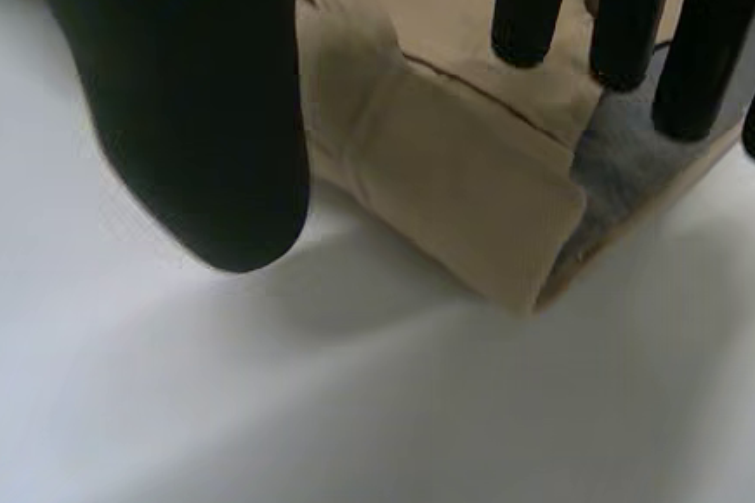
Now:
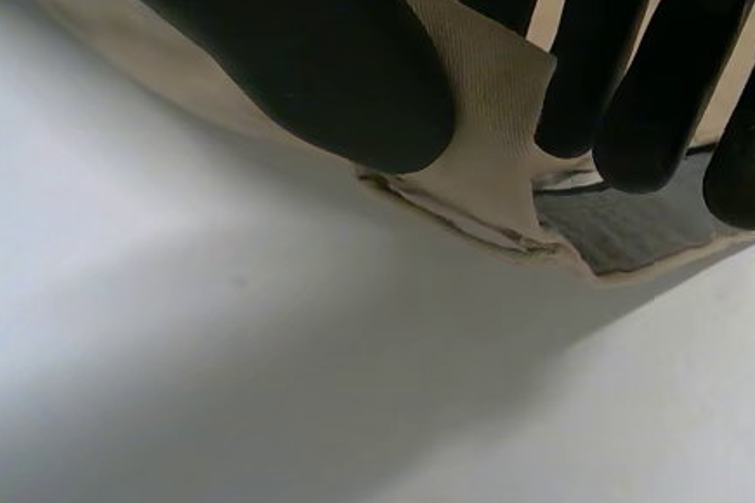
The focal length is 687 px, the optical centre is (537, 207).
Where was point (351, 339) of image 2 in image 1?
out of view
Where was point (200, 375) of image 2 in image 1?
out of view
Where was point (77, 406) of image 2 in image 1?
out of view
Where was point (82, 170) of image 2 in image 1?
out of view
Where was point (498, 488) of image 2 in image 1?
out of view
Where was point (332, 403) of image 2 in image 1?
out of view
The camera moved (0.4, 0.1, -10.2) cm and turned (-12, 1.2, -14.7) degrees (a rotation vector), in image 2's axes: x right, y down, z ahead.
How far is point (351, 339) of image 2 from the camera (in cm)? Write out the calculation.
Match in image 1: out of view, so can't triangulate
Depth ~ 18.4 cm
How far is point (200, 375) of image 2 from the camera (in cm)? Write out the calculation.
Match in image 1: out of view, so can't triangulate
Depth ~ 16.3 cm
